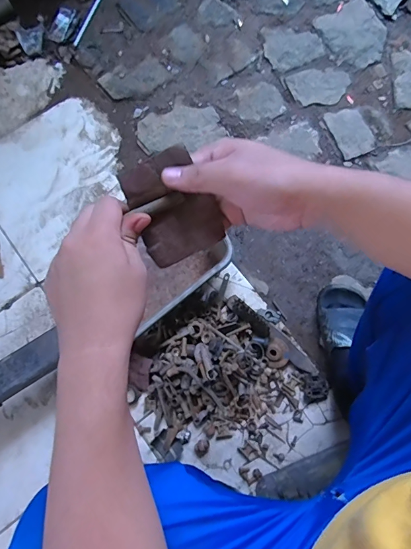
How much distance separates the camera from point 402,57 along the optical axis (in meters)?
1.017

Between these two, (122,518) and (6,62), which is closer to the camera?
(122,518)

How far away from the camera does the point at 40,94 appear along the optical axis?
1.010 m

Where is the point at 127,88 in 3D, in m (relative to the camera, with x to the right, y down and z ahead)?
(-0.205, -0.486, 0.985)

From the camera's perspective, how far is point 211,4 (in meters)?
1.049

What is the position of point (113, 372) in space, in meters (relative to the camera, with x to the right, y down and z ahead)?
(-0.074, 0.078, 0.301)

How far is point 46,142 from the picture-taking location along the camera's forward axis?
38.53 inches

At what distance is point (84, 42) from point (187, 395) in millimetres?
968

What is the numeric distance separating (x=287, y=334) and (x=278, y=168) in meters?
0.622

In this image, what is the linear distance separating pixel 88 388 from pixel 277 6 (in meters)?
1.162

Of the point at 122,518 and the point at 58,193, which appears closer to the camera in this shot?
the point at 122,518

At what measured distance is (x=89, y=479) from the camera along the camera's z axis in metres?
0.278

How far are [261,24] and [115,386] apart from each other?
1.107m

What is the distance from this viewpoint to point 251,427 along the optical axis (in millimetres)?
817

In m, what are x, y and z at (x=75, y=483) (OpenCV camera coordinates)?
(-0.096, 0.154, 0.278)

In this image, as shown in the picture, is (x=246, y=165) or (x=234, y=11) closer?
(x=246, y=165)

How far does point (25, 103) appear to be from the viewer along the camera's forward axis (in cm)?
100.4

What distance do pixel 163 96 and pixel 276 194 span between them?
0.814m

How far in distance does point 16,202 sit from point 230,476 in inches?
32.20

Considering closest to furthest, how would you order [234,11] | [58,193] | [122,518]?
[122,518], [58,193], [234,11]

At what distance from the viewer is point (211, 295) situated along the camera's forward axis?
0.887 meters

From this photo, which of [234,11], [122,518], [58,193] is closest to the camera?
[122,518]

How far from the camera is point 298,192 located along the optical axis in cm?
31.2
